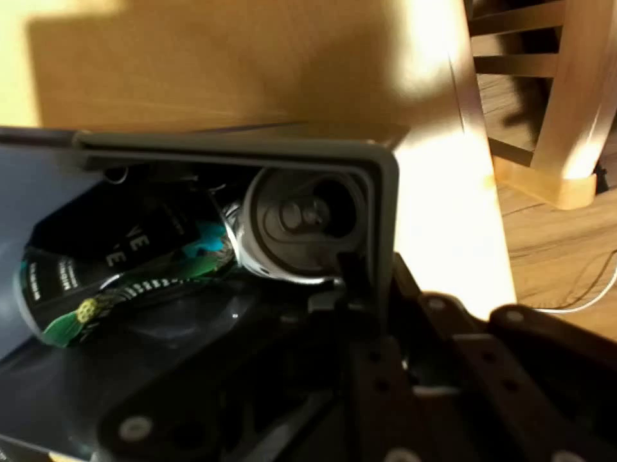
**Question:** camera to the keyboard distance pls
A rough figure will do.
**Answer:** I can't find the keyboard in this picture.

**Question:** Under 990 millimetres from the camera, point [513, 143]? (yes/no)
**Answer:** no

